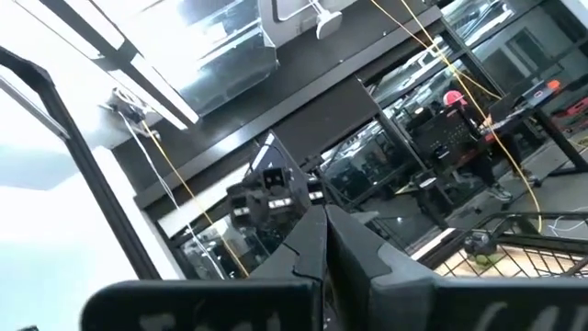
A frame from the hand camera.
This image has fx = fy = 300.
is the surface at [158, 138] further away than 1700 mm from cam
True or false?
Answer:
true
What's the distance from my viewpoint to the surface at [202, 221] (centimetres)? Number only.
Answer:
385.8
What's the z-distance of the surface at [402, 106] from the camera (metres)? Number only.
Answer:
3.933
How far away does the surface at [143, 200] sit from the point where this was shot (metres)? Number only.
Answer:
3.652
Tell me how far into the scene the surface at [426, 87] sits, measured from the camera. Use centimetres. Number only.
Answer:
395.3
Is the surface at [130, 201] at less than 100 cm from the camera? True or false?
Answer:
false
